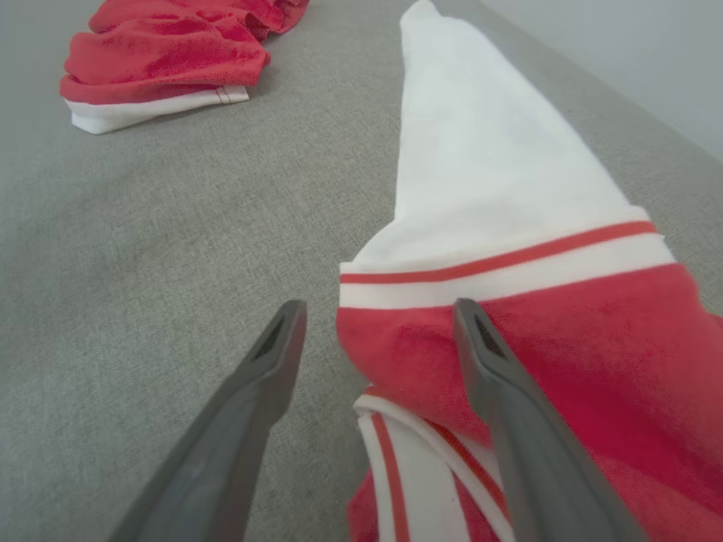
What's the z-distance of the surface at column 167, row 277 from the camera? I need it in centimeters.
Its depth is about 17.3 centimeters.
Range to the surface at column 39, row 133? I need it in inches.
Roughly 9.3 inches.
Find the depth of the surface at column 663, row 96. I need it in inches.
About 13.7 inches from the camera.
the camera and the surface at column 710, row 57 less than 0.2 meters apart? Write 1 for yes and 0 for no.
0
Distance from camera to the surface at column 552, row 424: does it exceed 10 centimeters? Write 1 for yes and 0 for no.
0
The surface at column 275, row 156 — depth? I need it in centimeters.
I'd estimate 20.8 centimeters.
